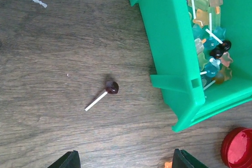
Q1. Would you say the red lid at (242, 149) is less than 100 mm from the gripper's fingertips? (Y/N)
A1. N

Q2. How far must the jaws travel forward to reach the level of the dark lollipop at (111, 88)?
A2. 97 mm more.

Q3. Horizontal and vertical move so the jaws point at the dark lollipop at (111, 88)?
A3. Go 15 mm to the left and 2 mm up.

